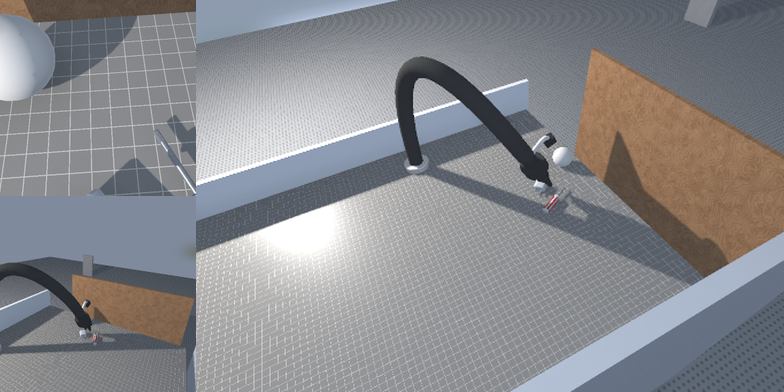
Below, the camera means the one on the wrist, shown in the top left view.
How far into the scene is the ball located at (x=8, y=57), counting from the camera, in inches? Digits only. 6.6
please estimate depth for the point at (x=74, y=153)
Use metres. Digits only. 0.199
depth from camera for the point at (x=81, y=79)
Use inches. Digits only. 8.9
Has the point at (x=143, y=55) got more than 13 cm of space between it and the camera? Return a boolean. true
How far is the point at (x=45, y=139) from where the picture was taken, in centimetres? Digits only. 20.6
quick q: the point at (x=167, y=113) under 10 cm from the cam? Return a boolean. false
